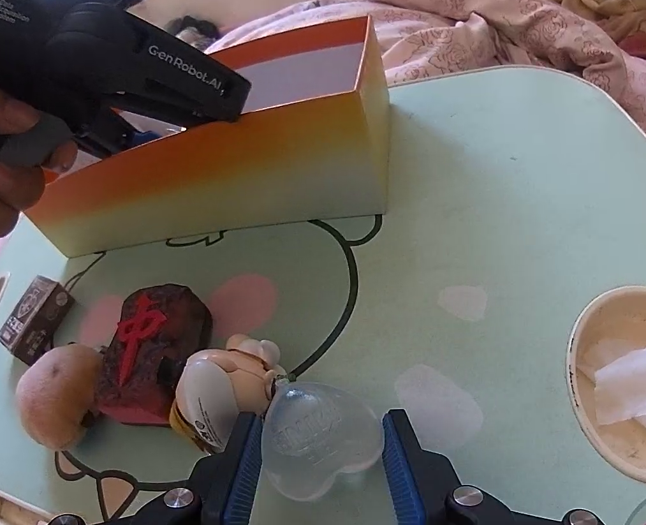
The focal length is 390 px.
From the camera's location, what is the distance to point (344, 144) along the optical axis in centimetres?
17.0

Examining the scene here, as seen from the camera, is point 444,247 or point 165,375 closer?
point 165,375

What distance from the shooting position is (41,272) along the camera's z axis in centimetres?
26.4

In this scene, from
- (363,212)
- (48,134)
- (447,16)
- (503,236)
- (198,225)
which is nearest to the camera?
(48,134)

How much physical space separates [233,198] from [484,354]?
0.468 ft

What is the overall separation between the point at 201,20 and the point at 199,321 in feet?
5.12

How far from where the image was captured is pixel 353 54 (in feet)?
0.80

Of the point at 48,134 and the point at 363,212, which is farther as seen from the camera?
the point at 363,212

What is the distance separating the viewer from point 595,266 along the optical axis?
5.54 inches

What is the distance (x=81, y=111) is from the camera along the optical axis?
0.13 metres

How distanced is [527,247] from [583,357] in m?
0.06

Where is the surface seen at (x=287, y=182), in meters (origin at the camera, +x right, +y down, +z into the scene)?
(-0.017, -0.040, 0.189)

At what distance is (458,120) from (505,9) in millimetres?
228

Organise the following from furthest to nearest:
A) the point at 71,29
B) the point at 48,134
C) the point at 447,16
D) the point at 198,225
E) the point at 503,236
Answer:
the point at 447,16 > the point at 198,225 > the point at 503,236 > the point at 48,134 > the point at 71,29

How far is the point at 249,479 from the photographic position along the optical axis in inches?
3.52

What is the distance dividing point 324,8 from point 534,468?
0.56 meters

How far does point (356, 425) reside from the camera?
0.393 feet

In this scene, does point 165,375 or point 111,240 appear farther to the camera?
point 111,240

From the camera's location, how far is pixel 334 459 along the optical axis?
11.4 cm

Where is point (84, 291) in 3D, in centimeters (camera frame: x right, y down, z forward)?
(-15.7, 1.4, 22.5)

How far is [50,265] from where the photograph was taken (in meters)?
0.27

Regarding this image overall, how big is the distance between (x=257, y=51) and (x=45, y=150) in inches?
7.22

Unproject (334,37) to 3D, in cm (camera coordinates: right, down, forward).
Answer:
(0.8, -15.8, 24.3)
